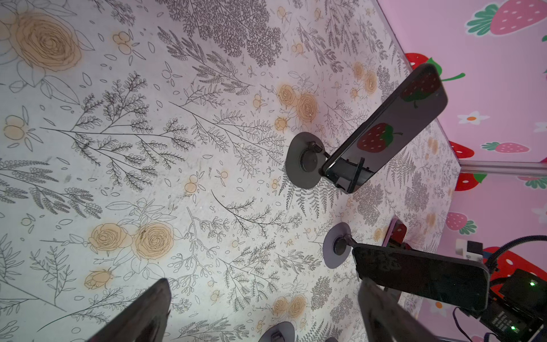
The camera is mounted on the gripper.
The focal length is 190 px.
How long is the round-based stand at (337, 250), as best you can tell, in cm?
7.9 centimeters
